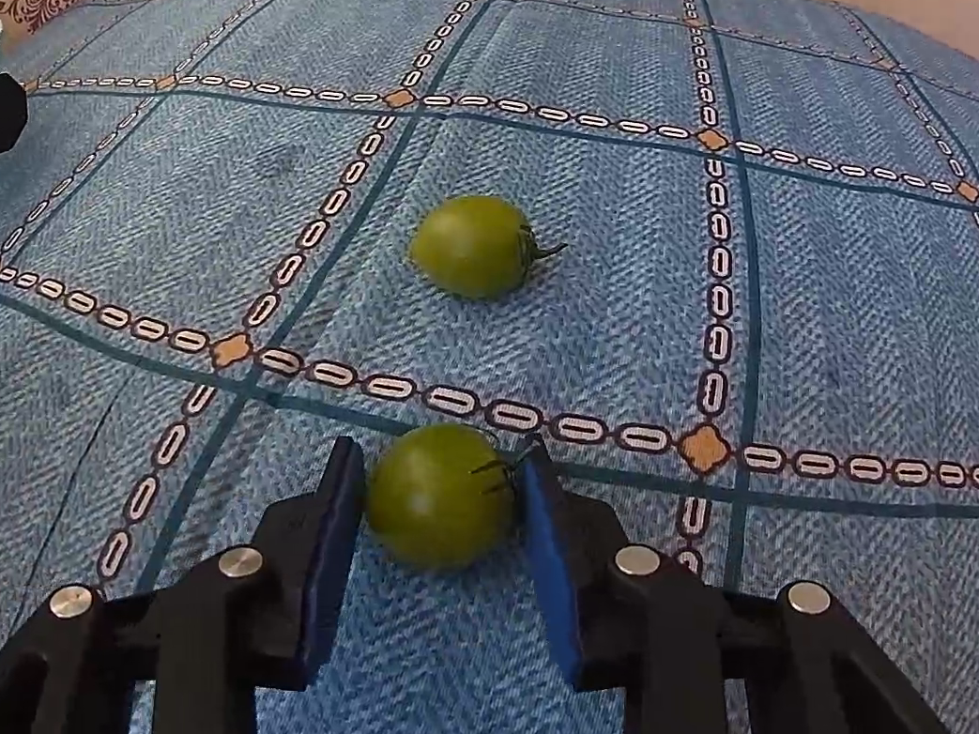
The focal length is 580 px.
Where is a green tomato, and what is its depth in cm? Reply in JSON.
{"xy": [441, 500], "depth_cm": 10.2}
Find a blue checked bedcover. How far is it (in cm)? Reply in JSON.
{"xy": [843, 327], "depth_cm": 14.4}
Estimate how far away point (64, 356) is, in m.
0.154
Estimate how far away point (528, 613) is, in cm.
10.6
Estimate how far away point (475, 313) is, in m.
0.158
